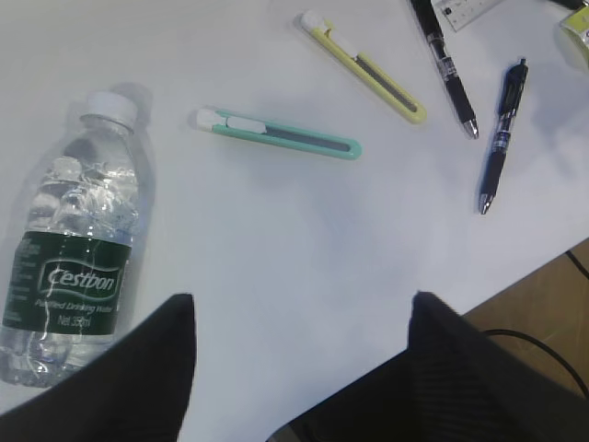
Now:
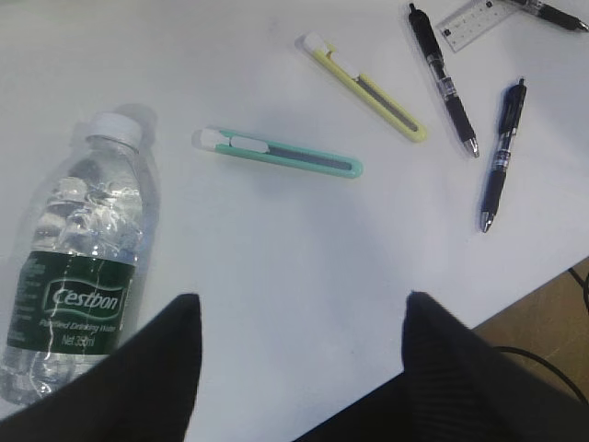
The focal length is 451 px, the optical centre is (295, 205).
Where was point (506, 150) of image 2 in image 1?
[506, 131]
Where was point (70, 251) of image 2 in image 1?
[65, 232]
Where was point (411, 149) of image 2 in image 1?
[410, 130]
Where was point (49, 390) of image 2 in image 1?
[45, 371]
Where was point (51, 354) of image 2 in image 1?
[47, 334]
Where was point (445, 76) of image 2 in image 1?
[446, 56]
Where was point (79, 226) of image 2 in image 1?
[74, 206]
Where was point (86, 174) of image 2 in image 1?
[80, 154]
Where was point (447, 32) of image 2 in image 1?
[448, 11]
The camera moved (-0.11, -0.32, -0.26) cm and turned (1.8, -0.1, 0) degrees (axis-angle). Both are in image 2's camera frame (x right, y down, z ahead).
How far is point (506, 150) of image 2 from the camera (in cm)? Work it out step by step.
Same point in image 1: (506, 131)
Lens distortion: small
Without the rotation = (506, 131) rotated by (-1.8, 0.1, 0) degrees = (506, 145)
Parallax in y = 145 - 150 = -5 px, too small to triangulate
Depth ≈ 38.4 cm
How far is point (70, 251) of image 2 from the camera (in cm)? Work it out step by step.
Same point in image 1: (65, 232)
Lens distortion: small
Without the rotation = (65, 232) rotated by (-1.8, 0.1, 0) degrees = (65, 246)
Parallax in x = 65 - 70 = -5 px, too small to triangulate
Depth ≈ 26.1 cm
